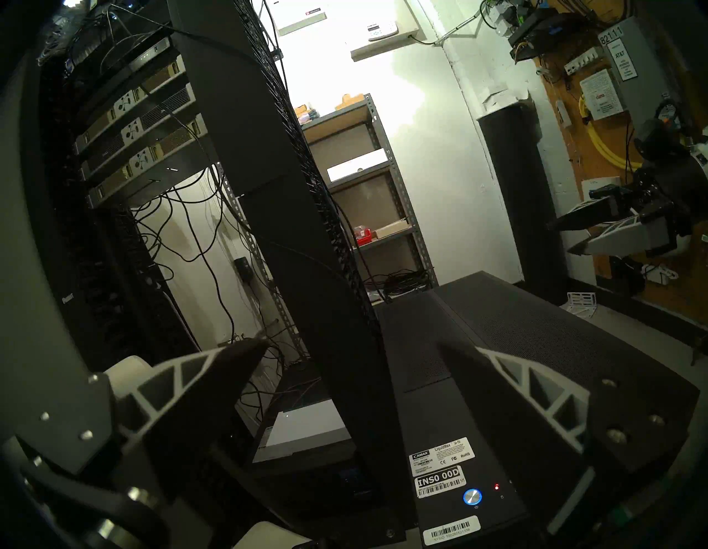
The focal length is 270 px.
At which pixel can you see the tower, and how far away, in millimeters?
(536, 345), 380 millimeters

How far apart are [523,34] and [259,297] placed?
2033 millimetres

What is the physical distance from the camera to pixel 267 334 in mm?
1840

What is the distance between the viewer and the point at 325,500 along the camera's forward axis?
78.2 cm

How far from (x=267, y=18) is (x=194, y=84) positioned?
1.74m

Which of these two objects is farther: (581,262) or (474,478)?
(581,262)

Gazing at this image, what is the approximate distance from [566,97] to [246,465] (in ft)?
6.55

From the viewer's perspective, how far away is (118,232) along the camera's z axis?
29.22 inches

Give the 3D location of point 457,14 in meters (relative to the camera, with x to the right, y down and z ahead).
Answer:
(0.679, -1.668, 1.407)

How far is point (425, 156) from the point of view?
5.568ft

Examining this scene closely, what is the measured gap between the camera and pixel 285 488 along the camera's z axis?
77.3 cm

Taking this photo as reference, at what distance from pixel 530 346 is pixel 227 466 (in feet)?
1.86

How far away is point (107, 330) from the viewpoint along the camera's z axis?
0.62 m

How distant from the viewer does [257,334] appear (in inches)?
66.59

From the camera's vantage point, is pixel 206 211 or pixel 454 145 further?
pixel 454 145

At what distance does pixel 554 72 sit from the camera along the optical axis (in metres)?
0.99

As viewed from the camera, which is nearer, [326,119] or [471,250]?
[326,119]

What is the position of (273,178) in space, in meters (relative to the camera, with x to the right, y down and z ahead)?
(-0.148, -0.178, 0.495)
